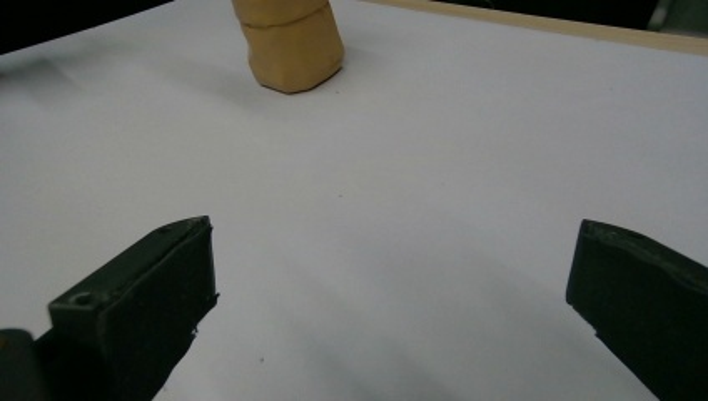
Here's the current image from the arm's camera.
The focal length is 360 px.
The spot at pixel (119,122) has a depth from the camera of 31.7 cm.
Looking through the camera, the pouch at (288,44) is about 28.4 cm away.
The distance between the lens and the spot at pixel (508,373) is 13.4 cm.
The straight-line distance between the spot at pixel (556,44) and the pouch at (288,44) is 23.5 cm.
